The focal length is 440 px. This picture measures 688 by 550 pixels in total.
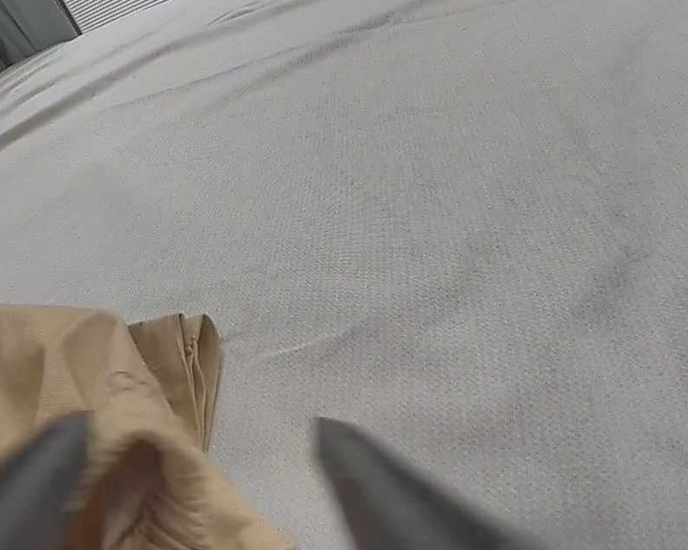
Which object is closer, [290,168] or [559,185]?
[559,185]

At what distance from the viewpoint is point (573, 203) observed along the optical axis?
0.195 m

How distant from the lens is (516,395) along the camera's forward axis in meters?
0.148

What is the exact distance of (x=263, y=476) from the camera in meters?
0.149

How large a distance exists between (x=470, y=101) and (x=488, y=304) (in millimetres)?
147

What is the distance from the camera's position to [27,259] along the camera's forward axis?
0.906ft

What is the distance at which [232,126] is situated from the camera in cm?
32.0

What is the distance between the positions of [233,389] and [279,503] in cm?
5.0

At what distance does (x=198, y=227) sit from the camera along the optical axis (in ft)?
0.820

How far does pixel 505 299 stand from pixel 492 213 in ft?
0.154

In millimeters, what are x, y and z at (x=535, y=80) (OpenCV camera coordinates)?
(122, -112, 260)

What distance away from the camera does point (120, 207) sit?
289 millimetres

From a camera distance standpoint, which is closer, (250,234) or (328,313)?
(328,313)

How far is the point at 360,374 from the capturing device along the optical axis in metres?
0.167

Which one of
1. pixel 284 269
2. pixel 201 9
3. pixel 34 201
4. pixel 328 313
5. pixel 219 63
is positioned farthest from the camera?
pixel 201 9

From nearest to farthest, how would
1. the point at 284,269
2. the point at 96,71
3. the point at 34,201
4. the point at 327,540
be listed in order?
1. the point at 327,540
2. the point at 284,269
3. the point at 34,201
4. the point at 96,71

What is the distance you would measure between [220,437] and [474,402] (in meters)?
0.090

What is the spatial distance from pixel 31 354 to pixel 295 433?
10.4 cm

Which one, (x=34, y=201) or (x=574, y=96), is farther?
(x=34, y=201)

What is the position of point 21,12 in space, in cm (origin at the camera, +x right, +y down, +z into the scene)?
(-88.2, -73.9, 89.4)

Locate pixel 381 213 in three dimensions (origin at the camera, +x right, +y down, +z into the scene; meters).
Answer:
(0.018, -0.029, 0.221)

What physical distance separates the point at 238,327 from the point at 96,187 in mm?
217

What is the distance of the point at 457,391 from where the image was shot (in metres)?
0.154
